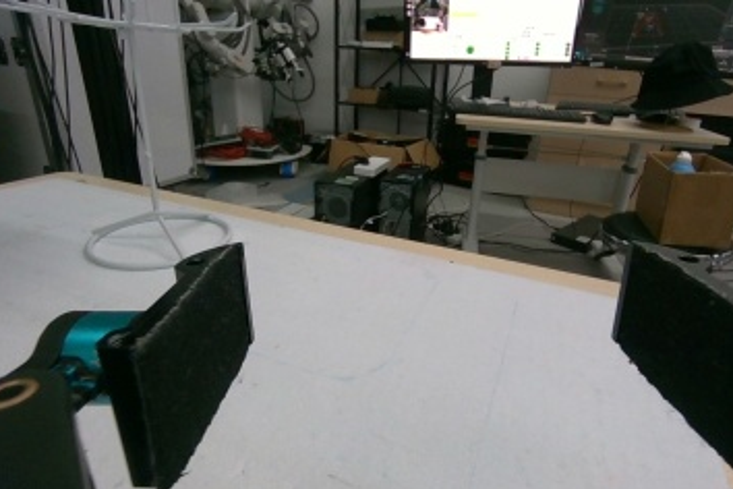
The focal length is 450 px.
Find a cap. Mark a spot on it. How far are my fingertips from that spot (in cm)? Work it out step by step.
Where the fingertips would meet: at (420, 274), depth: about 11.2 cm
Cap: at (682, 83), depth: about 130.6 cm
Ahead = object depth - fingertip depth = 130.6 - 11.2 = 119.4 cm
Right of the fingertips: about 86.2 cm
Down from the fingertips: about -48.6 cm
Total distance = sqrt(ahead^2 + right^2 + down^2) = sqrt(119.4^2 + 86.2^2 + (-48.6)^2) = 155.1 cm
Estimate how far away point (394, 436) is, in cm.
24.5
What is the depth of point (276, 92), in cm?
351.3
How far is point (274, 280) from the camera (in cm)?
39.9
